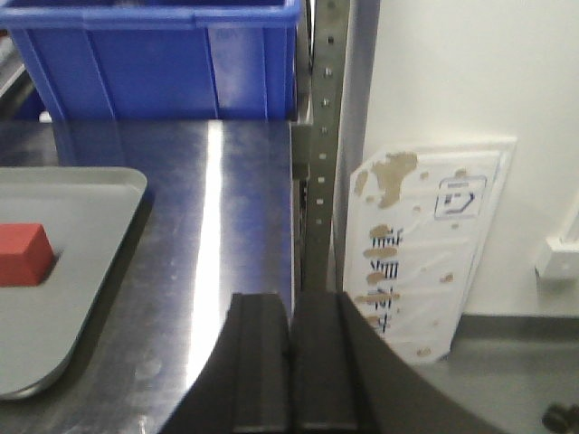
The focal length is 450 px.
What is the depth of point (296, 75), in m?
0.660
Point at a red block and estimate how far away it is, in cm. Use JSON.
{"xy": [27, 257], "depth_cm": 31.6}
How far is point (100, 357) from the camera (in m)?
0.292
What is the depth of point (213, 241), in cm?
38.0
